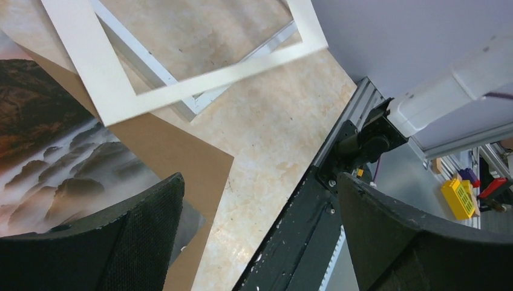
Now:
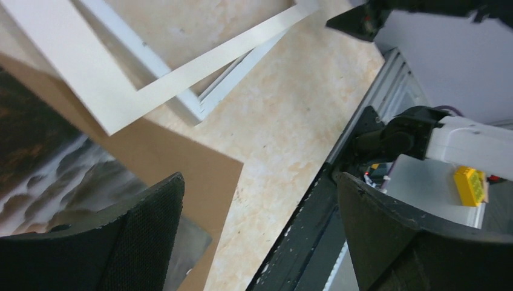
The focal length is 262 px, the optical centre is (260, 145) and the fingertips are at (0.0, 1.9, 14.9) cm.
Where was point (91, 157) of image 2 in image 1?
[100, 137]
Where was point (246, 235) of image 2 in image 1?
[239, 223]
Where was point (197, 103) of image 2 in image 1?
[193, 105]
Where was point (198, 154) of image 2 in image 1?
[193, 145]
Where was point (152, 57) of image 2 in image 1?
[158, 68]
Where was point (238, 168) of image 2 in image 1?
[229, 161]
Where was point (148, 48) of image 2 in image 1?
[156, 61]
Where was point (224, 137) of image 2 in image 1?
[216, 134]
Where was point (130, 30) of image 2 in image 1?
[140, 44]
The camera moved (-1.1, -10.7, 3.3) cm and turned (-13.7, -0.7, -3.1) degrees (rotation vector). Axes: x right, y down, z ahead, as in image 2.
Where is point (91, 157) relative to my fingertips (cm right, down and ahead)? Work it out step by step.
Match in image 1: (100, 137)
Lens distortion: small
Without the rotation = (100, 137) rotated by (13.7, 0.7, 3.1) degrees = (100, 64)
Shift in y = 64 - 157 = -93 px
Pixels from centre = 64 - 145 = -81 px
Depth = (focal length * move down - pixels from centre * move ahead) / shift = (262 * (-10.7) - (-81) * 3.3) / (-93) = (-2803.4 - (-267.3)) / (-93) = -2536.1 / (-93) = 27.3 cm
Right of the camera ≈ -17.9 cm
Down from the camera ≈ 1.2 cm
From the fingertips = (right, down, depth) - fingertips = (-17.9, 1.2, 27.3) - (0.0, 1.9, 14.9) = (-17.9, -0.7, 12.4) cm
Between the fingers? no
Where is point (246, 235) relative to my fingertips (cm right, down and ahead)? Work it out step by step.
Match in image 1: (239, 223)
Lens distortion: small
Without the rotation = (239, 223) rotated by (13.7, 0.7, 3.1) degrees = (241, 157)
Shift in y = 157 - 235 = -78 px
Pixels from centre = 157 - 145 = 12 px
Depth = (focal length * move down - pixels from centre * move ahead) / shift = (262 * (-10.7) - 12 * 3.3) / (-78) = (-2803.4 - 39.6) / (-78) = -2843 / (-78) = 36.4 cm
Right of the camera = (x - centre x) * depth / focal length = (246 - 260) * 36.4 / 262 = -1.9 cm
Down from the camera = (y - centre y) * depth / focal length = (235 - 145) * 36.4 / 262 = 12.5 cm
From the fingertips = (right, down, depth) - fingertips = (-1.9, 12.5, 36.4) - (0.0, 1.9, 14.9) = (-1.9, 10.6, 21.5) cm
Between the fingers? no
